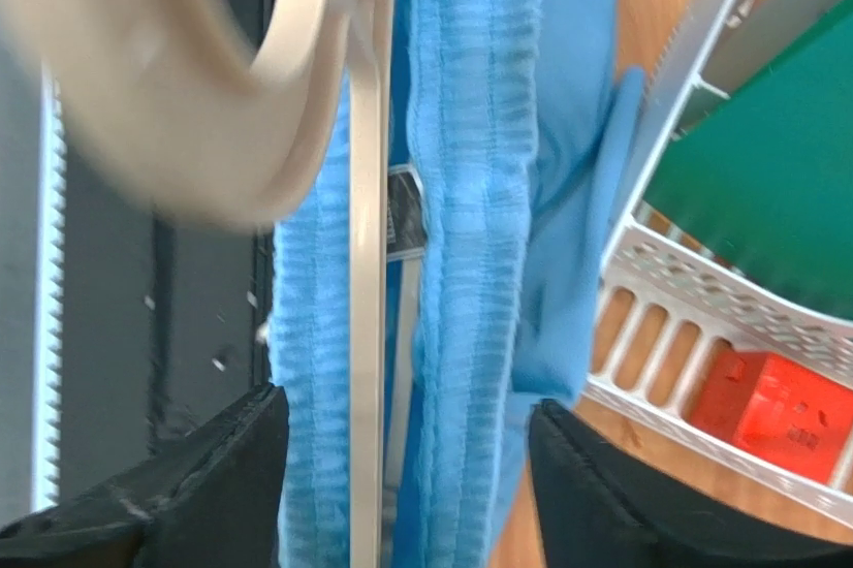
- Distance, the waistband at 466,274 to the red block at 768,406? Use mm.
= 266
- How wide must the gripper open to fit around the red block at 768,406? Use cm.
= 5.5
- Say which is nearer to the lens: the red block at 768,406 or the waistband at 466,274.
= waistband
